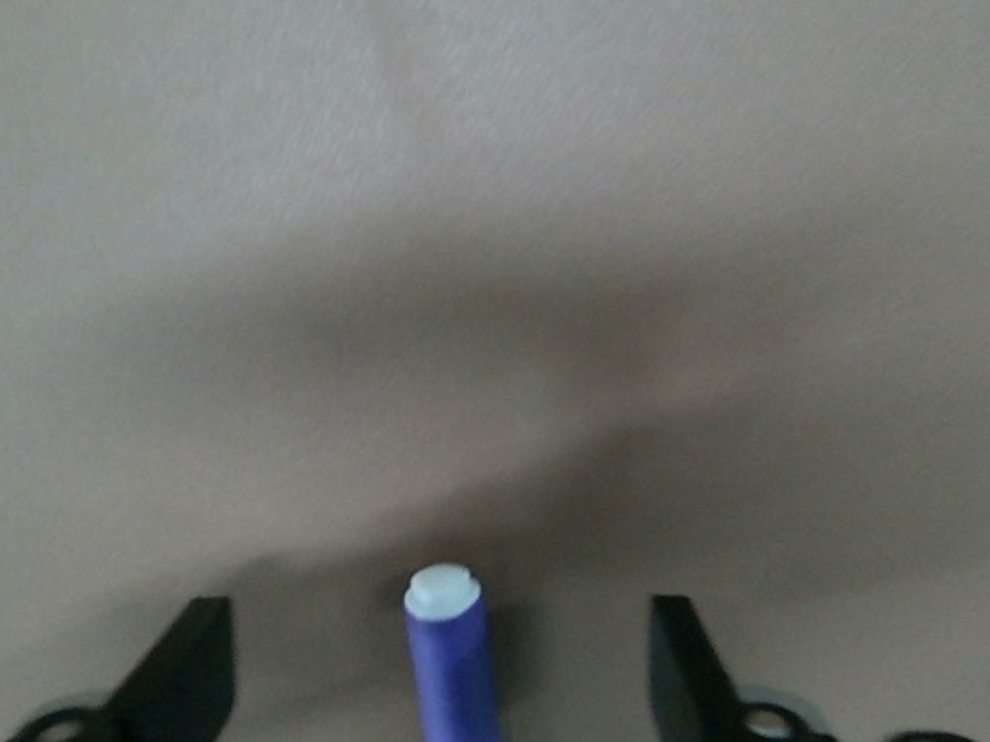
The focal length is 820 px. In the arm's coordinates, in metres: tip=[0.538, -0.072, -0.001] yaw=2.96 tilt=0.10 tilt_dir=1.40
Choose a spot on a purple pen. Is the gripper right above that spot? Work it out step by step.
Purple pen: at (454, 685)
Spot straight below the gripper: (440, 625)
Offset right in the picture: about 0.003 m
Offset up in the picture: about -0.005 m
Picture right, in the arm's axes = (cos(yaw), sin(yaw)) = (cos(2.96), sin(2.96)) = (-0.984, 0.181)
Picture up, in the arm's axes = (-sin(yaw), cos(yaw)) = (-0.181, -0.984)
Move = offset right * picture right + offset up * picture up = 0.003 * (-0.984, 0.181) + (-0.005) * (-0.181, -0.984) = (-0.002, 0.005) m
New position = tip + move = (0.538, -0.072) + (-0.002, 0.005) = (0.536, -0.067) m
Length of the move = sqrt((-0.002)^2 + 0.005^2) = 0.005 m
Lined up (within 0.02 m)? 0.005 < 0.02, so yes
